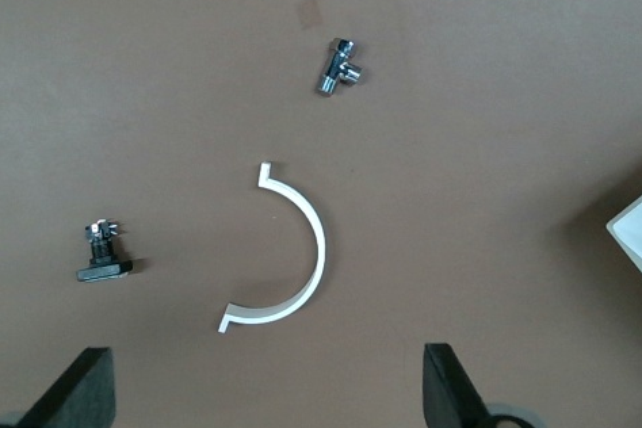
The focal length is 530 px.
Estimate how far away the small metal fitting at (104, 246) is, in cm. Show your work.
Physical size ≈ 6.3 cm
Endpoints: (104, 220), (104, 278)
Size in pixels = 278 - 220 = 58 px
Depth = focal length * physical size / size in pixels = 530 * 6.3 / 58 = 57.6 cm
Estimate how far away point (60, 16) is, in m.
0.561
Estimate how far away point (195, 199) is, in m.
0.574
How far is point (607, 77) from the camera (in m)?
0.548
